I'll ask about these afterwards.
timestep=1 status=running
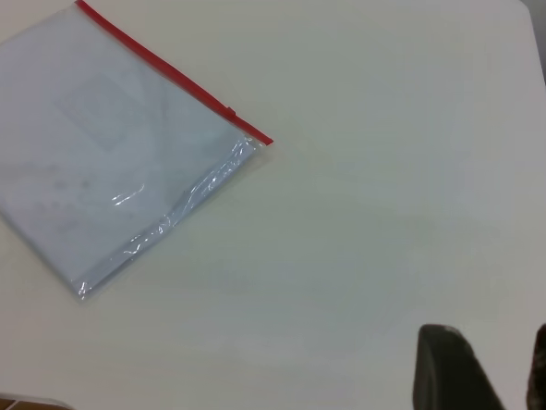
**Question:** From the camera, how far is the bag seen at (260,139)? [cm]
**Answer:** The bag seen at (260,139) sits about 56.7cm away.

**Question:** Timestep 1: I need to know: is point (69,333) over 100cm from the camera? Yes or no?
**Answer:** no

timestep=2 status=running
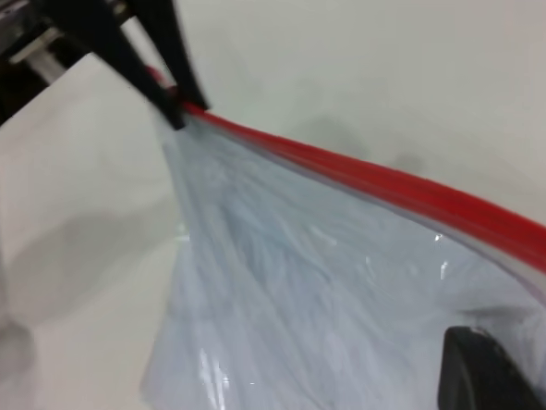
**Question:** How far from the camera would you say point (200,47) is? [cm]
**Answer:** Estimated at 61.9cm.

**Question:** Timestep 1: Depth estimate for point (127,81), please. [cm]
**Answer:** Close to 60.0cm.

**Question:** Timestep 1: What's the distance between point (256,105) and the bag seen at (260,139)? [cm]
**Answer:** I'd say 4.6cm.

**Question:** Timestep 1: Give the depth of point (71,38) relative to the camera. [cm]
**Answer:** Estimated at 62.9cm.

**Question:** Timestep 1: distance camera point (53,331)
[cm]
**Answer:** 45.8cm or so.

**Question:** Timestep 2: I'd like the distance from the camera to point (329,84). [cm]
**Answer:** The depth is 46.9cm.

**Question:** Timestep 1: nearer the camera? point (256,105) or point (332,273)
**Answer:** Looks like point (332,273).

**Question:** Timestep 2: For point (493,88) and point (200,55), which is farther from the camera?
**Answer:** My answer is point (200,55).

